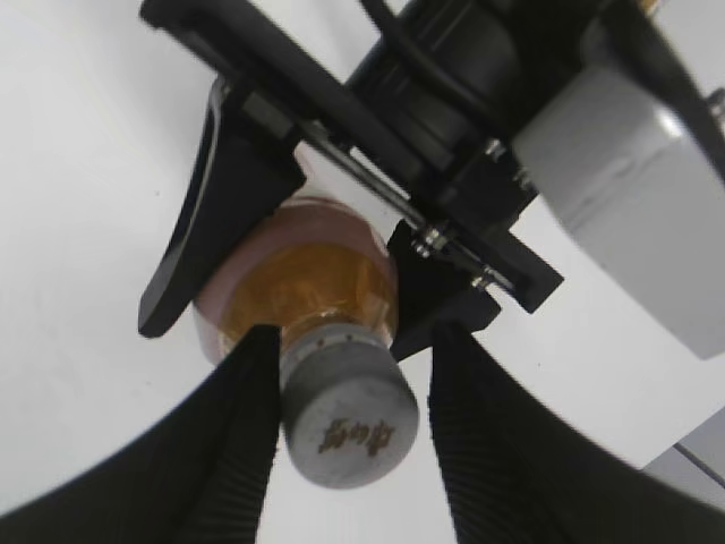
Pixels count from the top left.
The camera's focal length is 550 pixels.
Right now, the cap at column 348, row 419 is 0.5 inches from the gripper tips.
